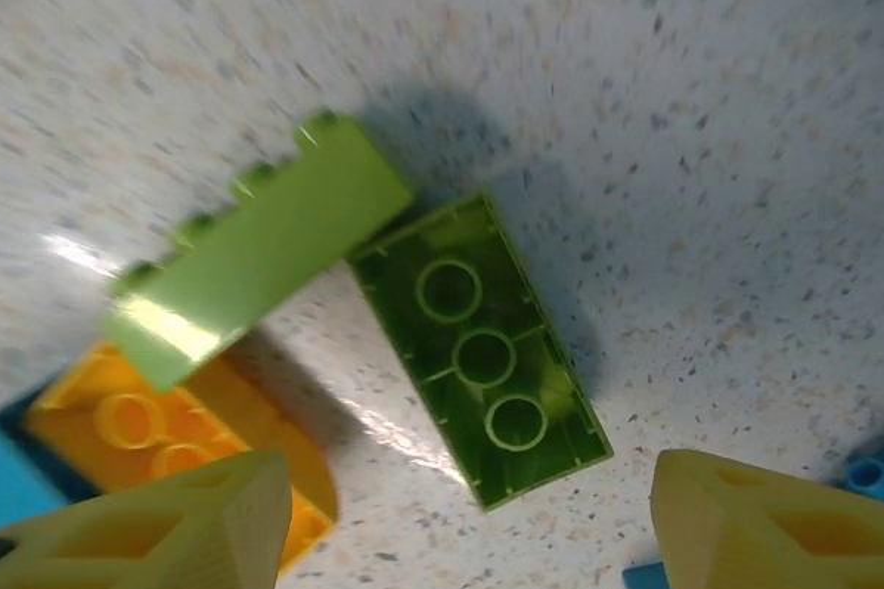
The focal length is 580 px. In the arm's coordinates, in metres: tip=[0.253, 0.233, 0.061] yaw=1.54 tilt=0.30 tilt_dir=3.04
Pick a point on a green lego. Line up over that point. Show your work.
Green lego: at (444, 282)
Going straight down, the gripper lands at: (465, 395)
Offset right in the picture ≈ -0.005 m
Offset up in the picture ≈ 0.026 m
Picture right, in the arm's axes = (cos(yaw), sin(yaw)) = (cos(1.54), sin(1.54)) = (0.031, 1.000)
Picture up, in the arm's axes = (-sin(yaw), cos(yaw)) = (-1.000, 0.031)
Move = offset right × picture right + offset up × picture up = -0.005 × (0.031, 1.000) + 0.026 × (-1.000, 0.031) = (-0.026, -0.004) m
Goal = tip + move = (0.253, 0.233) + (-0.026, -0.004) = (0.227, 0.229) m
Distance to move = √((-0.026)² + (-0.004)²) = 0.026 m
Lined up already (within 0.02 m)? 0.026 ≥ 0.02, so no
